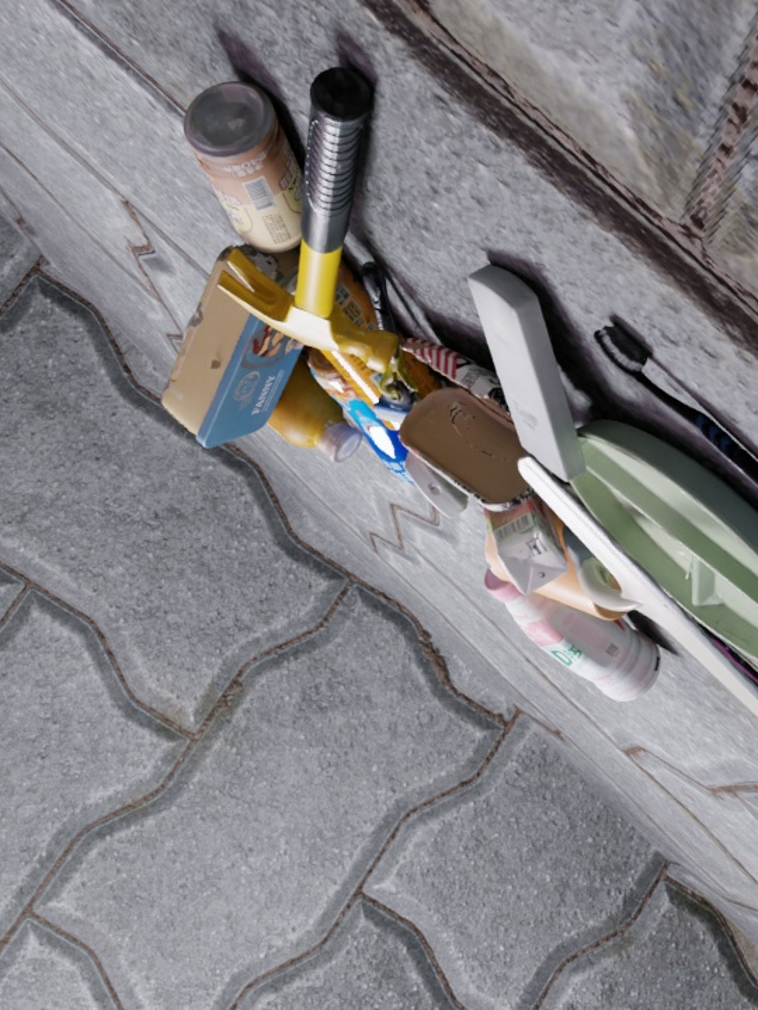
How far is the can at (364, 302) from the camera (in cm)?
100.6
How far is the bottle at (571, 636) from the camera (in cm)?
116.2
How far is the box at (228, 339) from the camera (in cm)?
106.8
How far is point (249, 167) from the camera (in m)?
0.819
